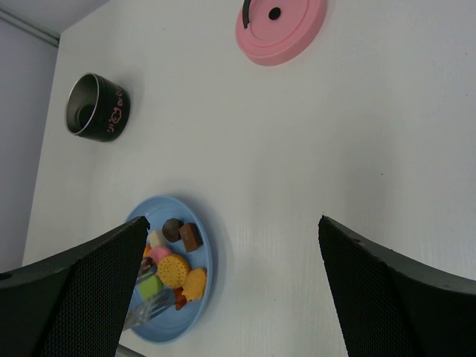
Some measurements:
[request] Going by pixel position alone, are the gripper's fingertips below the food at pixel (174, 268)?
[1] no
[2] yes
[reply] 1
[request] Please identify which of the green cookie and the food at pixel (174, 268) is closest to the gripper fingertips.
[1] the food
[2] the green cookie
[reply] 1
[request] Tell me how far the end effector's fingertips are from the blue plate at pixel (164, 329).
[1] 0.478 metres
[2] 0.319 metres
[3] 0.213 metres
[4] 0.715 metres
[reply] 2
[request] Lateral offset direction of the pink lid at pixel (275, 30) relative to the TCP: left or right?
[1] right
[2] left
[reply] 1
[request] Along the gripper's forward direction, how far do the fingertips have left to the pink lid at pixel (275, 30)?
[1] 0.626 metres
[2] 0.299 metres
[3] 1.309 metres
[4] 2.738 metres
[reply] 2
